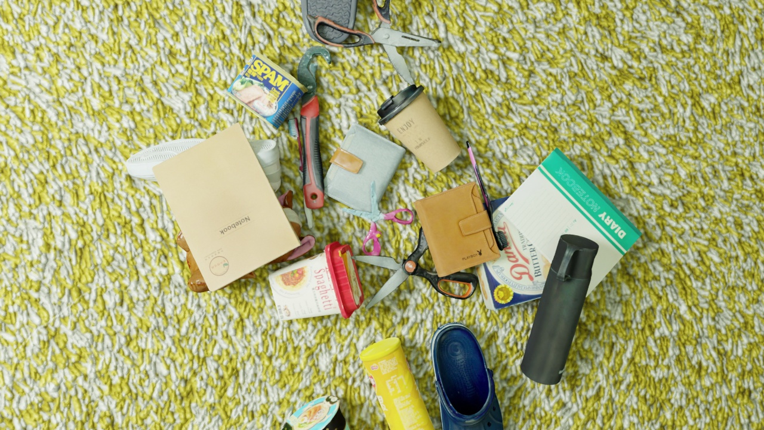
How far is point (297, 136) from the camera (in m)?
0.902
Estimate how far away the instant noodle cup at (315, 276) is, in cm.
86.9
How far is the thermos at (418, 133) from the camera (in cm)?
89.7
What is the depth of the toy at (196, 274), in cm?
85.5
